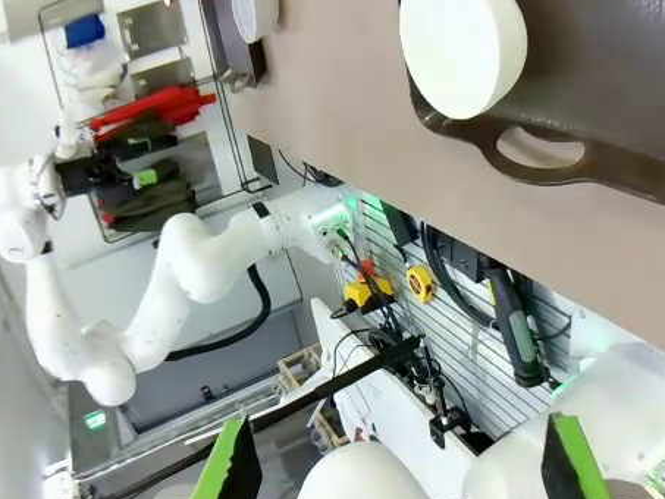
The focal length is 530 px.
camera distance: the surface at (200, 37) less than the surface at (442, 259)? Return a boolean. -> False
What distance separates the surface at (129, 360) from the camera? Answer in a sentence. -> That's 3.4 feet.
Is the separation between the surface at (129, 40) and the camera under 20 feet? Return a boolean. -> True
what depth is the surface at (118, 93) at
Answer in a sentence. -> I'd estimate 11.6 feet.
